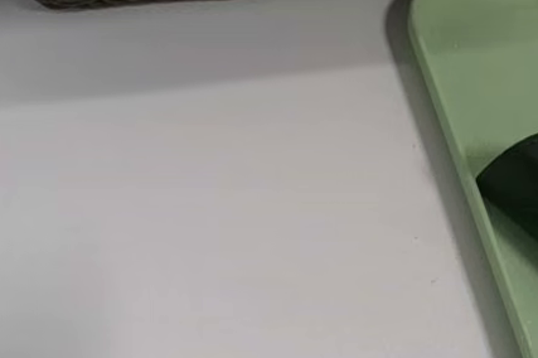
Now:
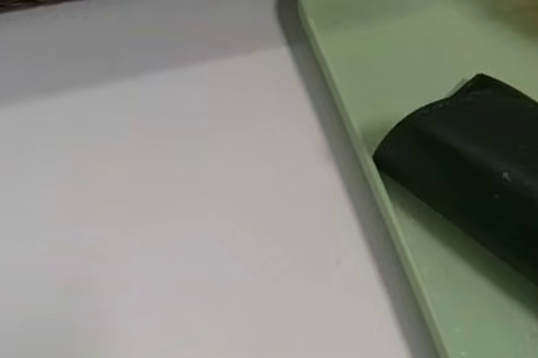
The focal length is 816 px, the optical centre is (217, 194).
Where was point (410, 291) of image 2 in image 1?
[503, 317]
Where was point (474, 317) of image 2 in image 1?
out of view
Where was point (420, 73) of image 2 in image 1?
[525, 103]
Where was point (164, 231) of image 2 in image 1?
[264, 233]
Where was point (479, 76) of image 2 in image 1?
out of view
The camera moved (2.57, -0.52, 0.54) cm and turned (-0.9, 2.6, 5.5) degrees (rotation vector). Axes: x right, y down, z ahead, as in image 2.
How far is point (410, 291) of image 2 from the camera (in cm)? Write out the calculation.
Match in image 1: (503, 317)
Lens distortion: small
With the camera's turn undone = (503, 317) rotated by (0.9, -2.6, -5.5) degrees = (471, 276)
Disparity in x = 471 - 410 = 61 px
Pixels from centre = 471 - 217 = 254 px
Depth = (focal length × move right - pixels from centre × move ahead) / disparity = (816 × 2.57 - 254 × 0.54) / 61 = (2097.12 - 137.16) / 61 = 1959.96 / 61 = 32.1 cm
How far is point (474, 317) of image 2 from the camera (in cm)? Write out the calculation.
Match in image 1: out of view, so can't triangulate
Depth ≈ 31.0 cm
